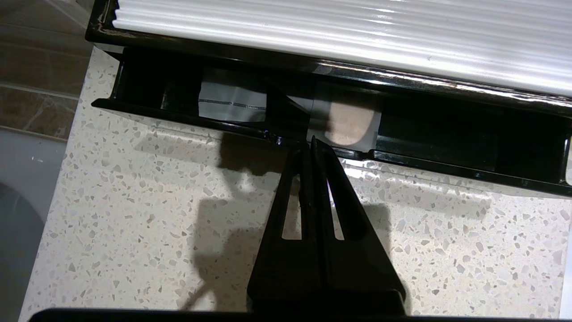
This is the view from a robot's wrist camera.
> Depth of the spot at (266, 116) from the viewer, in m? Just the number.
0.155
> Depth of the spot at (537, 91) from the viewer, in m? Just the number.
0.106
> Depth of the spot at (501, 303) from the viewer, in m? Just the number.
0.161
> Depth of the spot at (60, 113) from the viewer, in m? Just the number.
0.482
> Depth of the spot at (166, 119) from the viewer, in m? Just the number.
0.128
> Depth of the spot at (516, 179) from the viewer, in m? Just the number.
0.114
